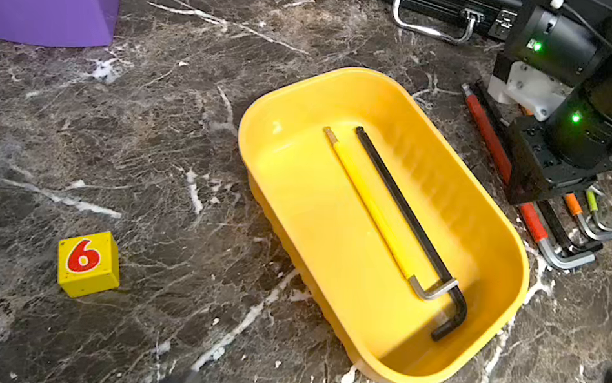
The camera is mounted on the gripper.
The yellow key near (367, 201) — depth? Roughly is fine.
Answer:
about 396 millimeters
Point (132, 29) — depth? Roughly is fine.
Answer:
about 468 millimeters
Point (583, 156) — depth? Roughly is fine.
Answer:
about 321 millimeters
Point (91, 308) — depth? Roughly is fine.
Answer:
about 345 millimeters
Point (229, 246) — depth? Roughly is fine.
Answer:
about 373 millimeters
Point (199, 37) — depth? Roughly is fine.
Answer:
about 476 millimeters
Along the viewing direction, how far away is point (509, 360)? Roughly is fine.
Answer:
about 348 millimeters
